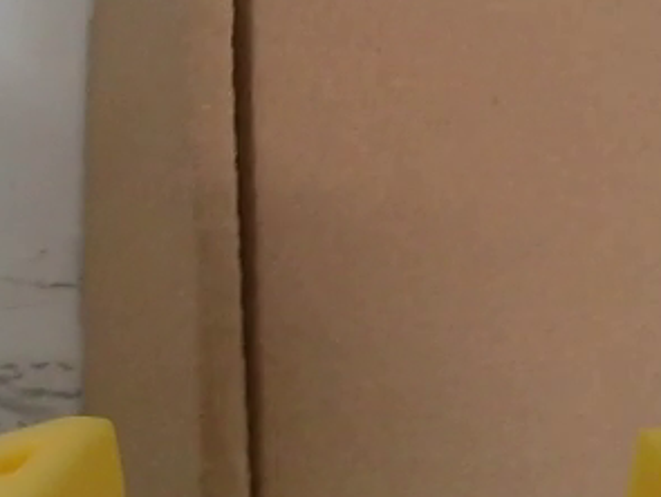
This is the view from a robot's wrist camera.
Of point (39, 319) and point (382, 462), the one farther from the camera is point (39, 319).
Seen from the camera, point (370, 480) lies at a depth of 12.8 centimetres.
Looking through the camera, point (151, 171) is about 13.7 centimetres away.
Of point (131, 39) and point (220, 321), the camera is closer to point (220, 321).
From where the picture was taken, point (556, 249) is about 16.0 centimetres away.
Straight-line distance, point (151, 171) to point (556, 249): 7.4 centimetres.
Straight-line distance, point (131, 39) to point (220, 321): 5.8 centimetres.
